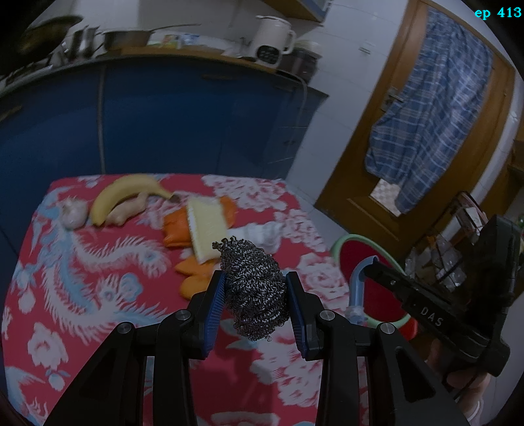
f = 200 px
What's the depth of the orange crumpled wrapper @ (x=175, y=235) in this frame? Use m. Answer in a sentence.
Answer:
The orange crumpled wrapper @ (x=175, y=235) sits about 0.257m away.
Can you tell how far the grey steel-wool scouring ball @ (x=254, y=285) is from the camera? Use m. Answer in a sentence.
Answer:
It's roughly 0.107m from the lens.
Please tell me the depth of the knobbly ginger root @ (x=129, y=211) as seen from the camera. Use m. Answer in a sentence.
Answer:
It's 0.272m away.
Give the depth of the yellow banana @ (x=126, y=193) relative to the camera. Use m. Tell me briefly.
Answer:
Maybe 0.290m.
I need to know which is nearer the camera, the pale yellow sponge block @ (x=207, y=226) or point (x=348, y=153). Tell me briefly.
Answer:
Should be the pale yellow sponge block @ (x=207, y=226).
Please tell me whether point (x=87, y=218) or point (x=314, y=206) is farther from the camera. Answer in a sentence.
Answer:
Point (x=314, y=206) sits farther back.
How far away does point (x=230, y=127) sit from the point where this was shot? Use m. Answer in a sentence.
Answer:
I'd say 0.724m.
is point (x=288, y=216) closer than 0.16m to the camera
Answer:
no
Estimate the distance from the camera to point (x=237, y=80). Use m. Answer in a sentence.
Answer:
That's 0.573m.
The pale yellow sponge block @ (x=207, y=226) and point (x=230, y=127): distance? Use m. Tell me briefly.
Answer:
Somewhere around 0.603m.
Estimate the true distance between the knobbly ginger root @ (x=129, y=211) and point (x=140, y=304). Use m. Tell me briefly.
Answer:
0.150m or so.
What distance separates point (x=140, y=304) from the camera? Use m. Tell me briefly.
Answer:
0.198m, roughly.
